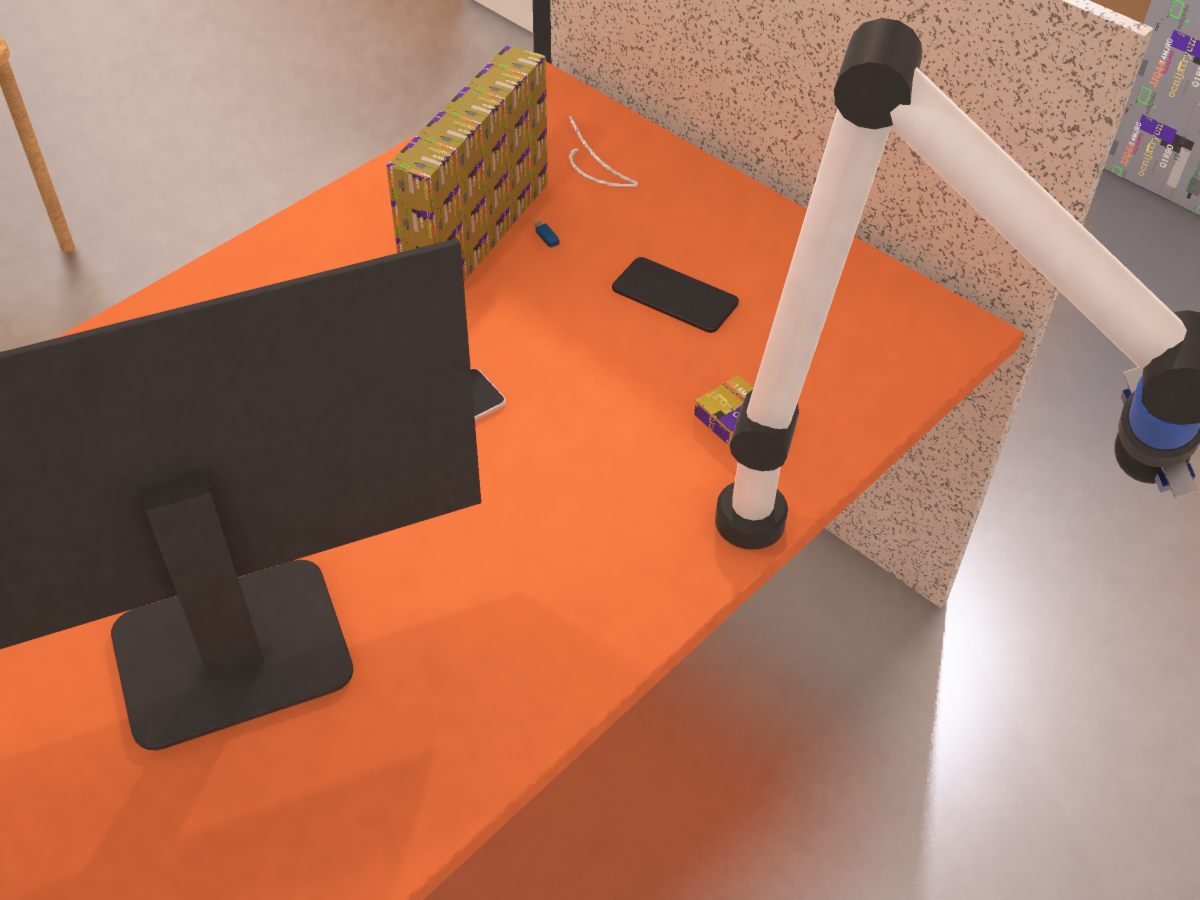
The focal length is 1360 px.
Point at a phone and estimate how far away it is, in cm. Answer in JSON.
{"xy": [675, 294], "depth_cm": 174.3}
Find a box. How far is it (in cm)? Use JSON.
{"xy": [475, 161], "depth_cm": 167.1}
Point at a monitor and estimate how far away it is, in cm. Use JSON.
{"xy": [231, 478], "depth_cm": 120.4}
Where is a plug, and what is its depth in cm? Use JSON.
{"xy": [546, 234], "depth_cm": 181.4}
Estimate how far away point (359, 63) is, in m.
3.186
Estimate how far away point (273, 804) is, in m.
1.281
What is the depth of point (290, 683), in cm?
135.6
